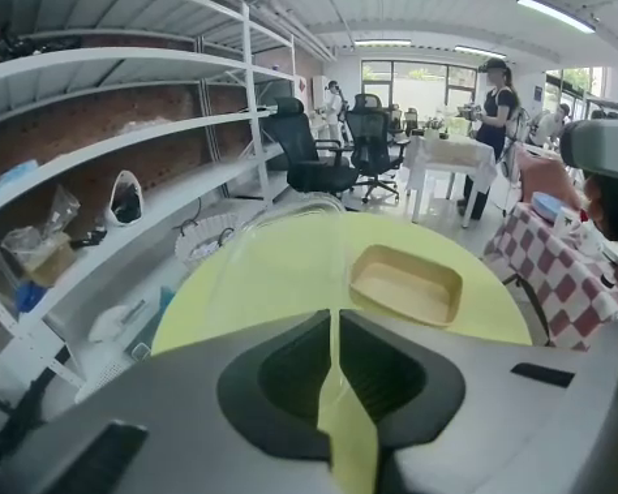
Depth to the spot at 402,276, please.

0.33 m

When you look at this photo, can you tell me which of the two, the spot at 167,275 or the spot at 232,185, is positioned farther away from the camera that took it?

the spot at 232,185

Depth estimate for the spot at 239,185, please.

2.46 m

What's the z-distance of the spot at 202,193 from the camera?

1.25 m

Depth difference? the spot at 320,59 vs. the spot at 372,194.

1.56 m

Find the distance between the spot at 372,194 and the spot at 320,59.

4.74 m

